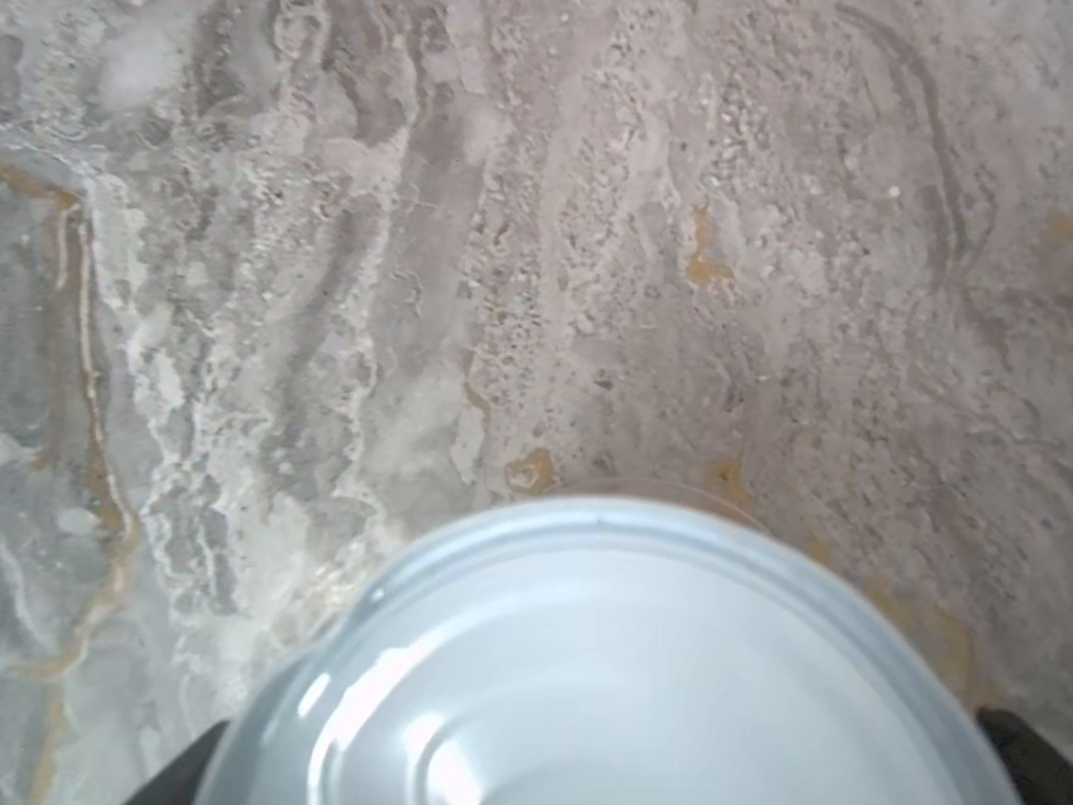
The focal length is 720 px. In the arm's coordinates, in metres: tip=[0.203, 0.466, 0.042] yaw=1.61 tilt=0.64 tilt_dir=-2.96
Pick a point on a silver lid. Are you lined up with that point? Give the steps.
Silver lid: pixel (612, 756)
Going straight down, the gripper lands at: (590, 759)
Offset right in the image ≈ 0.005 m
Offset up in the image ≈ 0.012 m
Image right, in the arm's axes = (cos(yaw), sin(yaw)) = (cos(1.61), sin(1.61)) = (-0.039, 0.999)
Image up, in the arm's axes = (-sin(yaw), cos(yaw)) = (-0.999, -0.039)
Move = offset right × image right + offset up × image up = 0.005 × (-0.039, 0.999) + 0.012 × (-0.999, -0.039) = (-0.012, 0.005) m
Goal = tip + move = (0.203, 0.466) + (-0.012, 0.005) = (0.191, 0.471) m
Length of the move = √((-0.012)² + 0.005²) = 0.013 m
Lined up (within 0.02 m)? 0.013 < 0.02, so yes
